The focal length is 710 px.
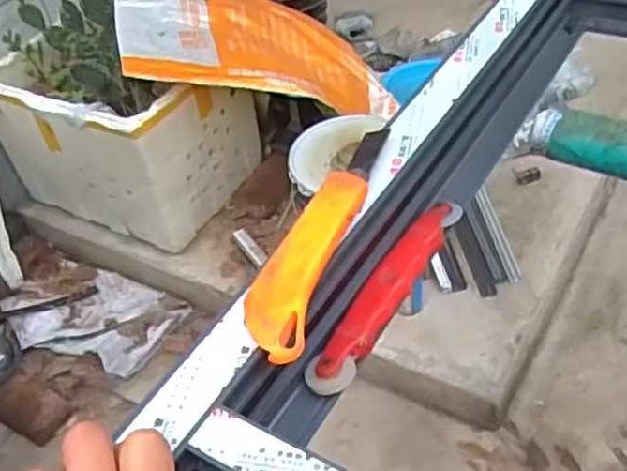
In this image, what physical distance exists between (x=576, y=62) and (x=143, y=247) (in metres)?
1.506

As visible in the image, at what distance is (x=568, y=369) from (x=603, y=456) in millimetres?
221

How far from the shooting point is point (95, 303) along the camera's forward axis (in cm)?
191.2

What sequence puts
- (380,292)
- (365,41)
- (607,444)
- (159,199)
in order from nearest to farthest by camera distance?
(380,292)
(607,444)
(159,199)
(365,41)

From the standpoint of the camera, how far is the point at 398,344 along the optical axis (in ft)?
5.144

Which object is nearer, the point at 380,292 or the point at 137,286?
the point at 380,292

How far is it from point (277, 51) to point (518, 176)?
28.62 inches

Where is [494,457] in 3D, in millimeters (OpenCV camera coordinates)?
(381, 467, 1483)

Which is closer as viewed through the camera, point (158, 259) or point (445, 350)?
point (445, 350)

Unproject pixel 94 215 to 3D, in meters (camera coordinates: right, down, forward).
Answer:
(-0.602, -0.055, 1.940)

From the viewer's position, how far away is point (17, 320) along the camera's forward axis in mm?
1874

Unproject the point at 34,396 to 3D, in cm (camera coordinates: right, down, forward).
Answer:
(-68.4, 39.3, 173.0)

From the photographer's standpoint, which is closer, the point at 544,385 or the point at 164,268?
the point at 544,385

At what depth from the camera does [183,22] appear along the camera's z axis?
1.791 meters

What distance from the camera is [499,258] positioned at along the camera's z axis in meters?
1.721

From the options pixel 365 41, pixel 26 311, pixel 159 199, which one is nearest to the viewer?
pixel 159 199

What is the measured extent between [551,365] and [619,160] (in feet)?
3.615

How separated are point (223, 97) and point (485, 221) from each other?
74.7 cm

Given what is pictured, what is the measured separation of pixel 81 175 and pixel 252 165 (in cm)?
47.2

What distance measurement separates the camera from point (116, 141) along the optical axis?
1.636 m

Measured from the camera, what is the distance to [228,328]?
403mm

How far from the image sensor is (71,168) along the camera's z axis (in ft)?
6.007

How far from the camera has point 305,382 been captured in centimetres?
44.8
